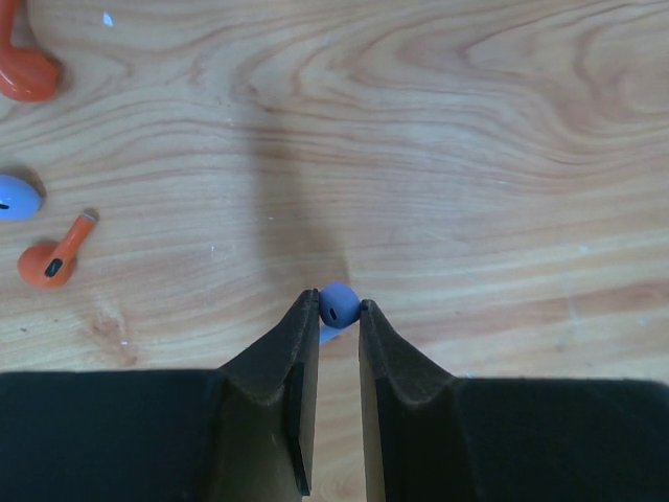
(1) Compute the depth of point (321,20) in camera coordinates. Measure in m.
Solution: ~0.125 metres
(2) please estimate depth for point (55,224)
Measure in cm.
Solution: ~14.6 centimetres
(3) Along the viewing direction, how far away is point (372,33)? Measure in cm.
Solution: ~12.8 centimetres
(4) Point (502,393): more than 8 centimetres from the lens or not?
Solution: No
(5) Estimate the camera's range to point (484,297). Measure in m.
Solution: ~0.176 metres
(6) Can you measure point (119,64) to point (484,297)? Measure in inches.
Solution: ~6.3 inches
